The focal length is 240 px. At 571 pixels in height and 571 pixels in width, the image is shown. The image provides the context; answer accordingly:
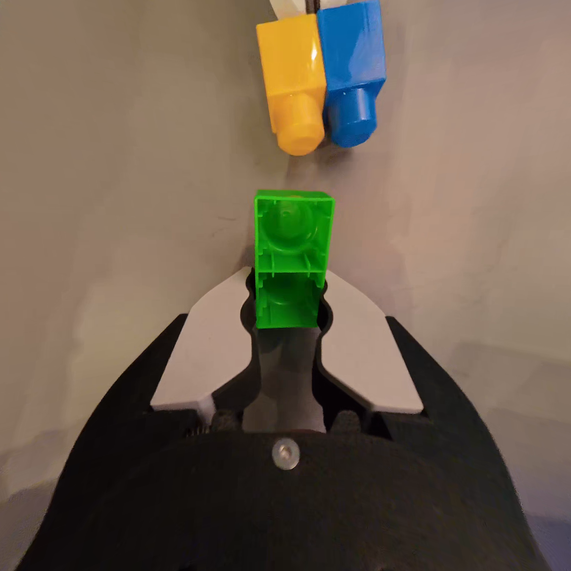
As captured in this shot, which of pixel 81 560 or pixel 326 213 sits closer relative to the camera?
pixel 81 560

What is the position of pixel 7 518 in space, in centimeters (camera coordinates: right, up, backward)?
(-16.5, -13.8, -14.2)

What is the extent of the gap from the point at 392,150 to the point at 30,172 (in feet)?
0.797

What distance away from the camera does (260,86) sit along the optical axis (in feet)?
0.543

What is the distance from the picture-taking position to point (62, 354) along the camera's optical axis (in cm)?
15.1

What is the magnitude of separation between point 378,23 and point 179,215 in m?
0.150

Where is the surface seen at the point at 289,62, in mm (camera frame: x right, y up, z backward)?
(2, 115, -123)

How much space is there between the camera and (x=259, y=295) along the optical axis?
0.117 metres

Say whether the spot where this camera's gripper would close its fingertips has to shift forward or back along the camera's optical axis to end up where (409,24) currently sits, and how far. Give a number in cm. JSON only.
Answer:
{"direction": "forward", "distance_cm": 2.3}

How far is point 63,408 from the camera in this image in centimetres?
14.8

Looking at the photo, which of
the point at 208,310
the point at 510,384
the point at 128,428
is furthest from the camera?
the point at 510,384

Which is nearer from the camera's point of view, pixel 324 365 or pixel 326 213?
pixel 324 365

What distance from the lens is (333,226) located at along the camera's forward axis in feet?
0.515

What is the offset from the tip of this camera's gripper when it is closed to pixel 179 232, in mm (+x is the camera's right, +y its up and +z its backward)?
(-70, 27, -12)

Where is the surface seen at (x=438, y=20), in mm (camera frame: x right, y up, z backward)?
(107, 186, -168)

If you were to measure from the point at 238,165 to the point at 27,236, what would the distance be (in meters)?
0.146

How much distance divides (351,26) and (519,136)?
133mm

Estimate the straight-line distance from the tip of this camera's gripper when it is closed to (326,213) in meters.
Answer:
0.054

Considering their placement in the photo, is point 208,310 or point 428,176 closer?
point 208,310

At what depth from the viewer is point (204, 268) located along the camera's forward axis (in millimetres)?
155

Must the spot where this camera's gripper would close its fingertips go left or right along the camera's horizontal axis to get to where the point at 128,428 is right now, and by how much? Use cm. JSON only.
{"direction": "left", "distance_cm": 3.9}

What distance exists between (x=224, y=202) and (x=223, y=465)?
146mm

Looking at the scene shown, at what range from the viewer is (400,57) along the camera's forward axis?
0.545ft

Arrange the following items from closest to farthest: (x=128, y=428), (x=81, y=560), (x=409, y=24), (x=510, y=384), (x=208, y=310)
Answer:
(x=81, y=560)
(x=128, y=428)
(x=208, y=310)
(x=510, y=384)
(x=409, y=24)

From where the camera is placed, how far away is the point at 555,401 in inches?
5.71

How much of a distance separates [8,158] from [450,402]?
27.6cm

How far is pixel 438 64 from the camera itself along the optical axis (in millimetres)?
165
